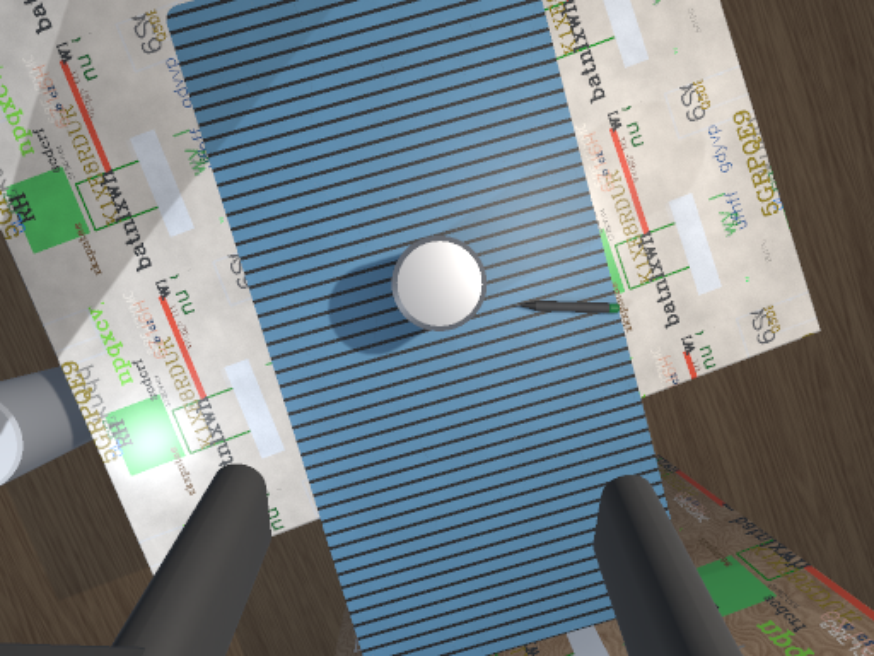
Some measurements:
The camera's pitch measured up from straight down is 5 degrees.
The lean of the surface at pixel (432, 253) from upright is 90 degrees.
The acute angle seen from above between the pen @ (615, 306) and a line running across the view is 2 degrees.
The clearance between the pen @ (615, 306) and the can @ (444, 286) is 42 mm.
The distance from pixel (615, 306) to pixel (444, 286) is 196 mm.
